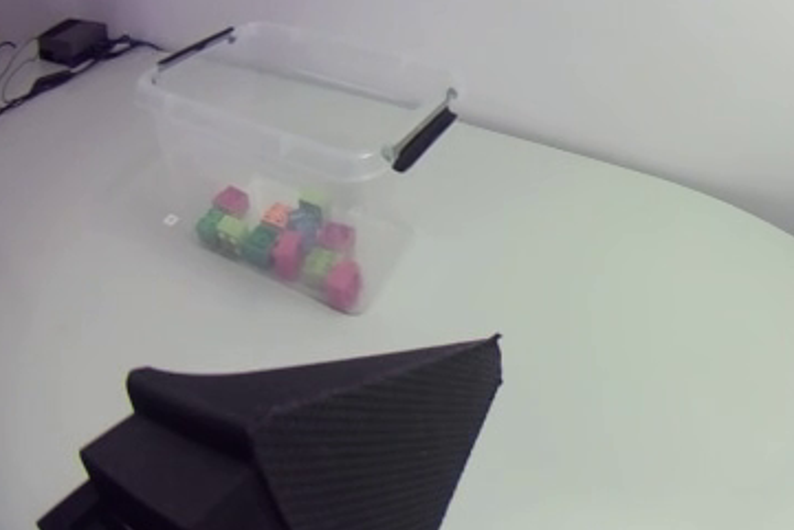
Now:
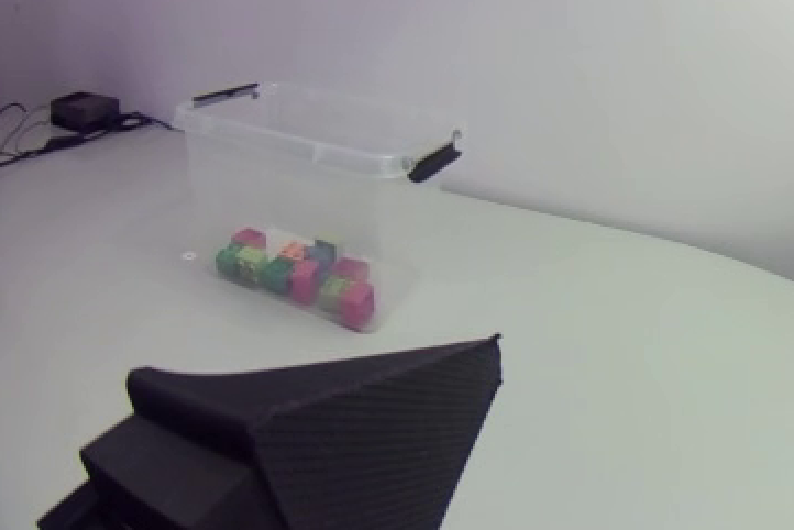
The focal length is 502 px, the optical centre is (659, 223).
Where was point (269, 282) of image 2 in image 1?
[251, 256]
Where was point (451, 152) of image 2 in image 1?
[445, 118]
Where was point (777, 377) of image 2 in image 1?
[779, 363]
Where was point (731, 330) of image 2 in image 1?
[737, 311]
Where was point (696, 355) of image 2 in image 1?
[698, 341]
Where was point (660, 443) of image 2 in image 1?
[652, 451]
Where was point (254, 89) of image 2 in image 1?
[230, 34]
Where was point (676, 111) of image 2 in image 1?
[705, 54]
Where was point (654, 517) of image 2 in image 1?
out of view
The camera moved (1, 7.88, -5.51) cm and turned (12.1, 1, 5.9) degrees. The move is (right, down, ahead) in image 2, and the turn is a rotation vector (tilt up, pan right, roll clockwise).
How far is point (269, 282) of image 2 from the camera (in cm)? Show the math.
Same point in image 1: (251, 256)
Lens distortion: too large to triangulate
Depth ~ 37.0 cm
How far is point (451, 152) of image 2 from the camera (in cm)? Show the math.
Same point in image 1: (445, 118)
Lens distortion: too large to triangulate
Depth ~ 41.5 cm
